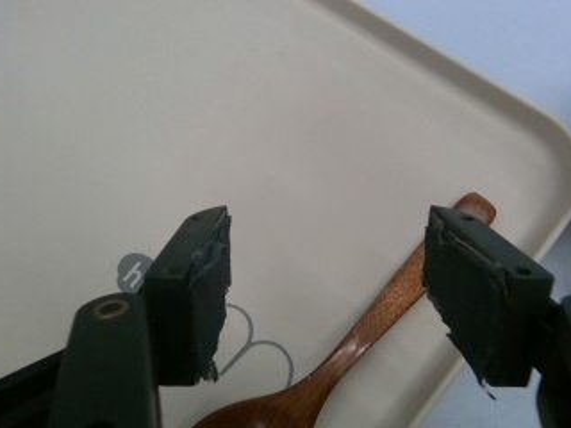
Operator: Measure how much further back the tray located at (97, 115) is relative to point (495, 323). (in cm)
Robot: 14.0 cm.
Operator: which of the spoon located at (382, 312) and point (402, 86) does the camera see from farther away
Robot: Point (402, 86).
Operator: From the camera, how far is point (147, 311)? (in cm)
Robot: 7.0 cm.
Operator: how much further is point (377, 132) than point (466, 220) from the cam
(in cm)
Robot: 10.1 cm.
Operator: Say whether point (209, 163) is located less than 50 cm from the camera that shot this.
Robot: Yes.
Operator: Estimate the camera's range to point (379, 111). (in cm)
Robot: 19.7 cm.
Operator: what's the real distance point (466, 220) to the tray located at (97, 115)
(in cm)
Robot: 19.4 cm.
